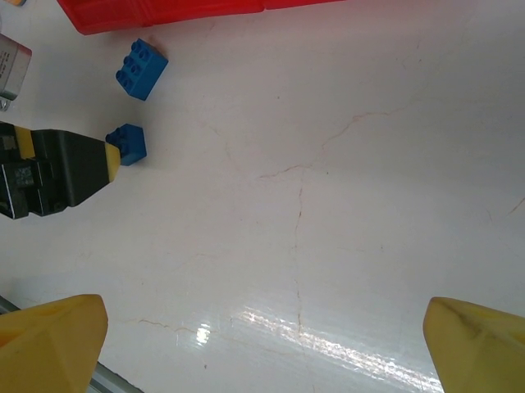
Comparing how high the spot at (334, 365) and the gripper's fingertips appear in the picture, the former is lower.
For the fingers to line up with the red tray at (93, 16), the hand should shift 7 inches to the left.
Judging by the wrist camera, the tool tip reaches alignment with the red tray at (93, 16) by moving up.
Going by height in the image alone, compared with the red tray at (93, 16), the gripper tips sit lower.
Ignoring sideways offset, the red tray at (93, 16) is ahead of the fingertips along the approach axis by 12 inches.
